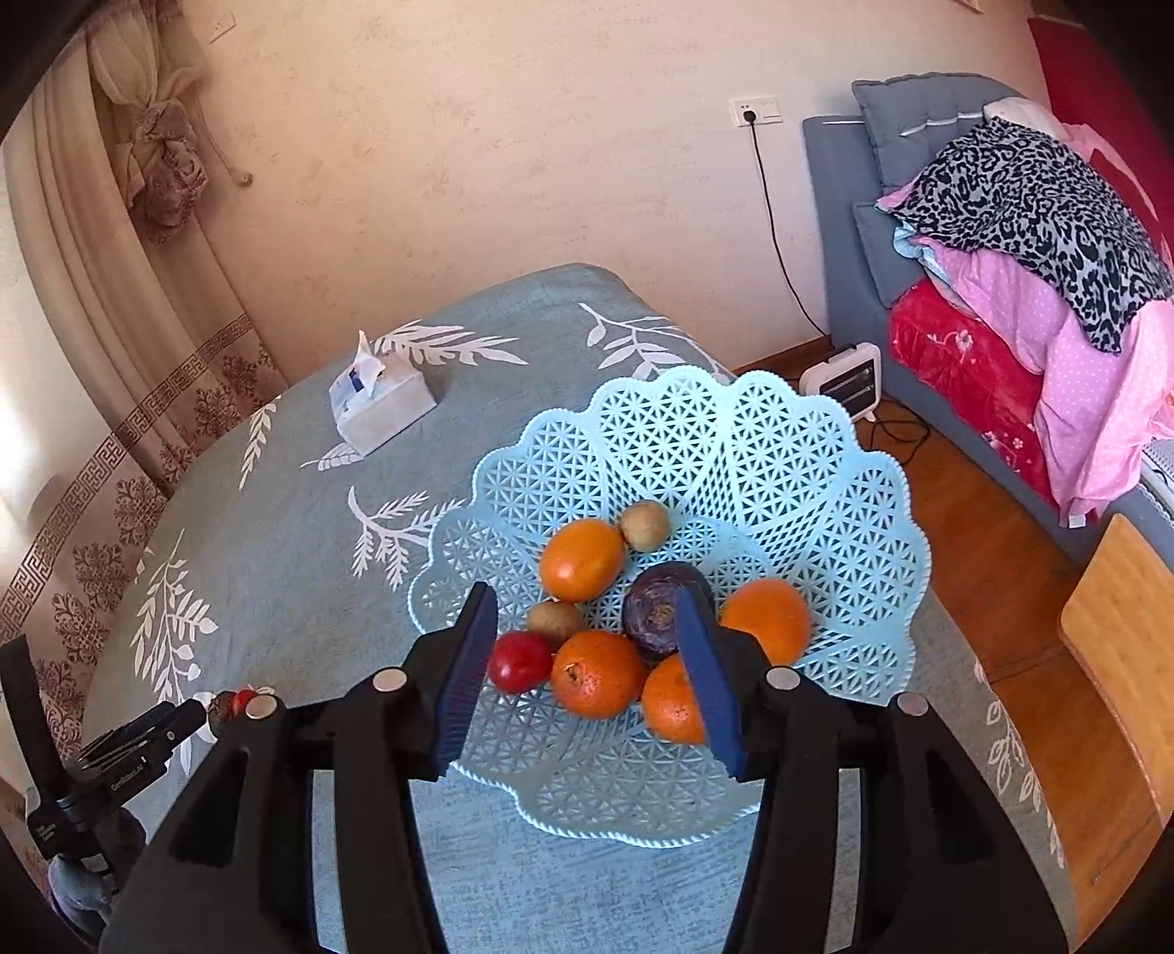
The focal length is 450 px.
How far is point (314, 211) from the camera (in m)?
0.838
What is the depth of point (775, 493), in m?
0.206
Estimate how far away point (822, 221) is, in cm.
111.7
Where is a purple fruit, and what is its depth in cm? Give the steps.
Pixel: (650, 601)
Opposite edges: (633, 640), (696, 568)
Size in the image = √((696 − 633)² + (640 − 568)²) = 96 px
Actual size ≈ 3.9 cm
Distance = focal length × actual size ÷ size in the image = 450 × 3.9 ÷ 96 = 18.3 cm
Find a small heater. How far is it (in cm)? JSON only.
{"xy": [850, 376], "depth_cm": 107.5}
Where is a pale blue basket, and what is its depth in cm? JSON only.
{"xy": [764, 478], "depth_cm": 21.1}
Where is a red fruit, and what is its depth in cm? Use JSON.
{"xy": [519, 660], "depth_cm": 17.2}
